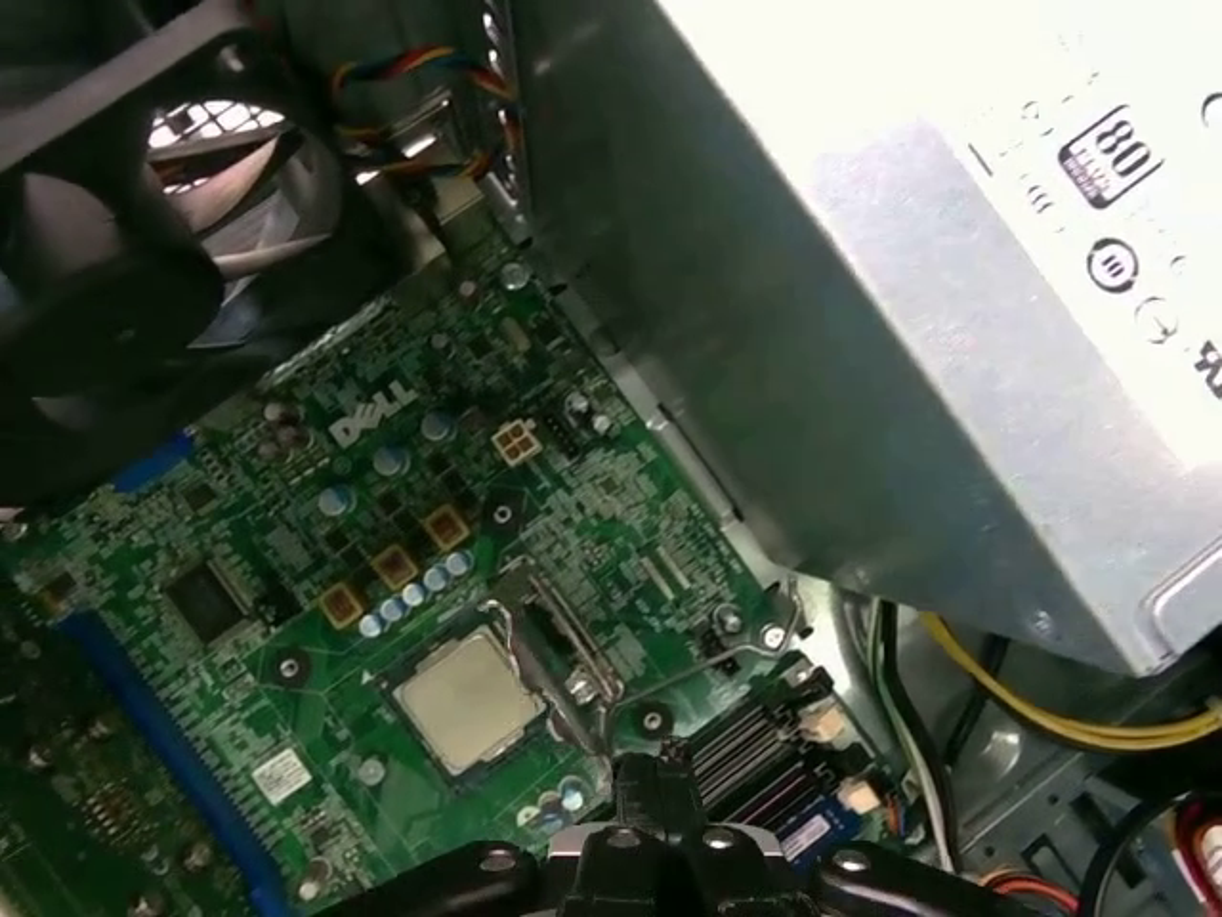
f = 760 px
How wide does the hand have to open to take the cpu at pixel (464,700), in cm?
3.3
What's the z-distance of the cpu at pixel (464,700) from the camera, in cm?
21.5
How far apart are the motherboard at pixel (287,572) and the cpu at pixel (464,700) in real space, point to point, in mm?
63
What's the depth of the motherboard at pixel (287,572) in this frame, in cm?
21.8
